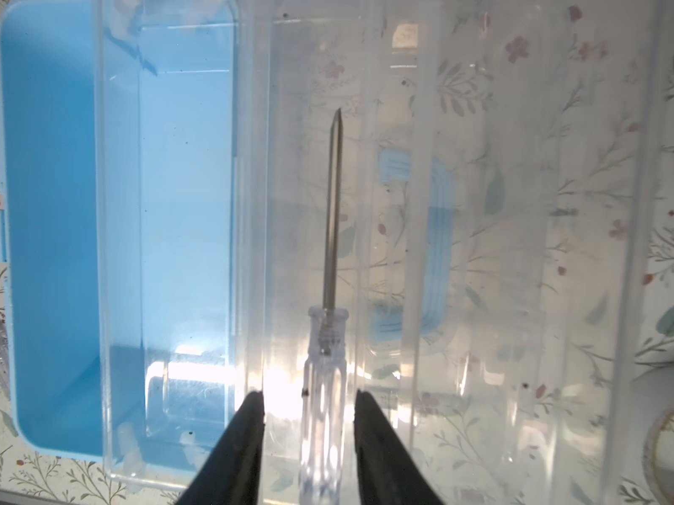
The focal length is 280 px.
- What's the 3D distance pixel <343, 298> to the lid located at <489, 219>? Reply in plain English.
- I'd say 0.120 m.
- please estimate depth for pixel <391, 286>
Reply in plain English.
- It's 0.224 m away.
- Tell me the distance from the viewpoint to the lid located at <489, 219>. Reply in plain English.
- About 0.217 m.
